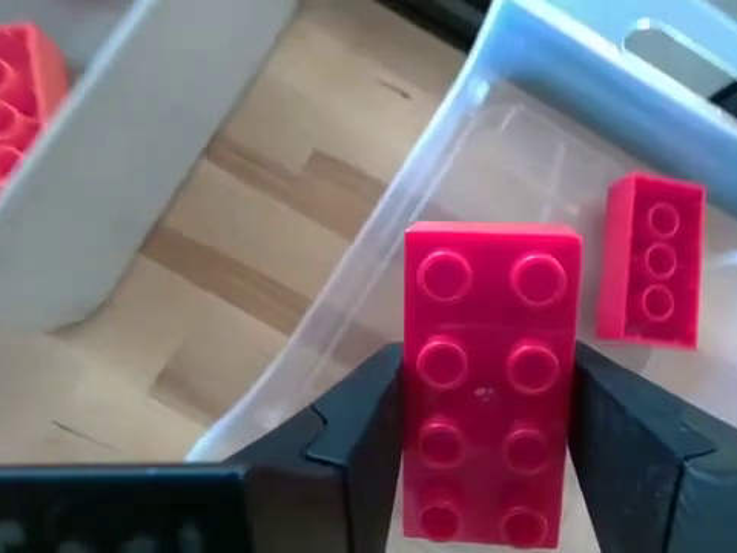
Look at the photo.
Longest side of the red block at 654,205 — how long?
Somewhere around 2.5 inches.
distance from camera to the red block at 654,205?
Roughly 7.6 inches.
